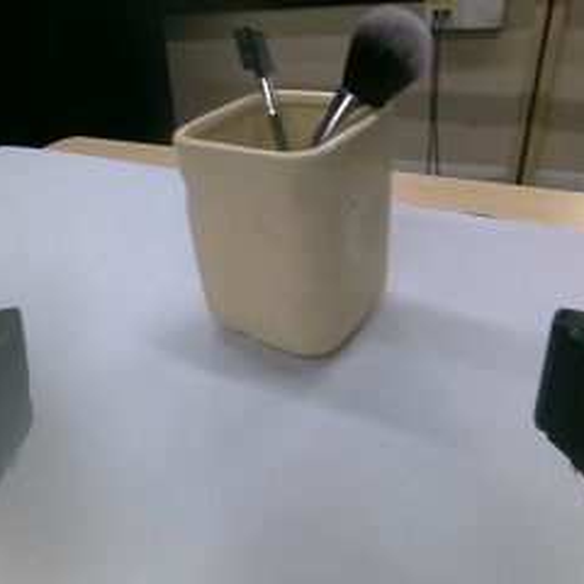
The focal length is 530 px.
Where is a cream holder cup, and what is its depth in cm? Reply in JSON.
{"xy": [285, 208], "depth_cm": 21.4}
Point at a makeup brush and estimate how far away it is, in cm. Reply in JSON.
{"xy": [390, 52], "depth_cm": 21.7}
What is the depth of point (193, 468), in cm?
22.0
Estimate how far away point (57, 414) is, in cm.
25.7
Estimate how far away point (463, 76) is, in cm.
130.9
